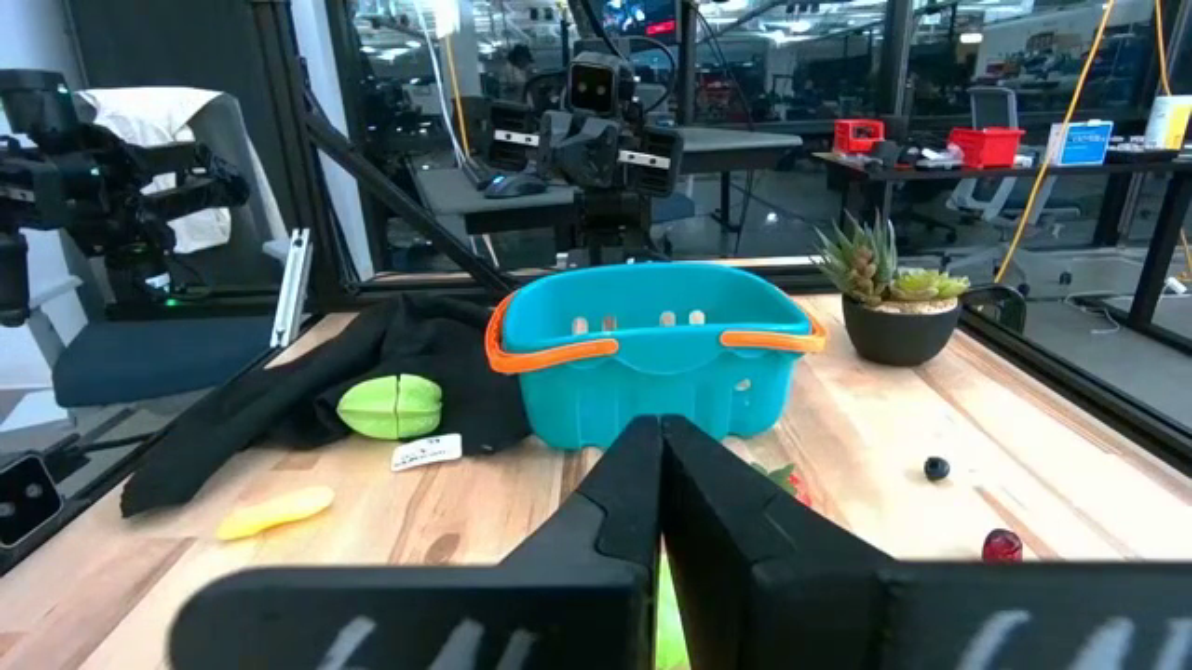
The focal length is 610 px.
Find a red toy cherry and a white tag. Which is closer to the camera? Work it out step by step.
Red toy cherry: pixel (1002, 546), depth: about 31.6 cm
White tag: pixel (433, 449), depth: about 44.5 cm
Compare the depths: 31.6 < 44.5
Answer: red toy cherry
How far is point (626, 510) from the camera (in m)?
0.070
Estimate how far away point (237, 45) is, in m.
2.494
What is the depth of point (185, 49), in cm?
242.6
